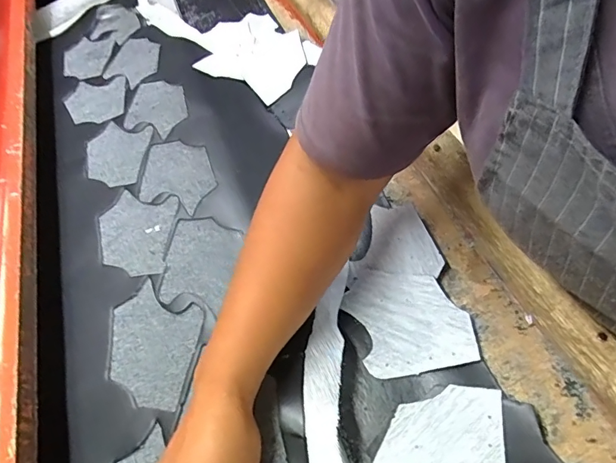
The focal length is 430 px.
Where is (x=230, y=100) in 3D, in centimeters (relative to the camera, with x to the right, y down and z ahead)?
(-10.9, -18.4, 61.2)

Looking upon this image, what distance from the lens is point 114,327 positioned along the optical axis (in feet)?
1.491

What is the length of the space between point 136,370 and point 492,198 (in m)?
0.356

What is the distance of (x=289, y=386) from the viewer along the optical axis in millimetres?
376

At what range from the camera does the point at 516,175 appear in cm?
24.0

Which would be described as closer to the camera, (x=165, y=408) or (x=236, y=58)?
(x=165, y=408)

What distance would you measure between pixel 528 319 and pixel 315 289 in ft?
0.606

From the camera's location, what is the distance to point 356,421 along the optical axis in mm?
386

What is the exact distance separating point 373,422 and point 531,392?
13.2 cm

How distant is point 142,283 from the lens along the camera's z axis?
475 mm

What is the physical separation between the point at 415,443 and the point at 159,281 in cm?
29.9

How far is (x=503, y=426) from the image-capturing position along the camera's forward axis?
0.335m

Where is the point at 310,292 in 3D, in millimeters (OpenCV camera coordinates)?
(2, 52, 371)

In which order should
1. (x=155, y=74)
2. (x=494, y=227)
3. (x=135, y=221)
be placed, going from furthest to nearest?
(x=155, y=74), (x=135, y=221), (x=494, y=227)

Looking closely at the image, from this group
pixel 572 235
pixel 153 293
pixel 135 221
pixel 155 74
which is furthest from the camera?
pixel 155 74

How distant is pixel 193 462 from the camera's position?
1.007 ft

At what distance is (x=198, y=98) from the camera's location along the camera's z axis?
626 mm

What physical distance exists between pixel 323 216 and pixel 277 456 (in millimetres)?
198

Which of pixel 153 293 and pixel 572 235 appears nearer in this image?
pixel 572 235

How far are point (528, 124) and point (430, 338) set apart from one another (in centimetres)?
22.7

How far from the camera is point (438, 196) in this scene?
465 millimetres

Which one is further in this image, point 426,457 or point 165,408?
point 165,408

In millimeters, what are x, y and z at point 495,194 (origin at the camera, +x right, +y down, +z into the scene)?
(114, -23, 266)
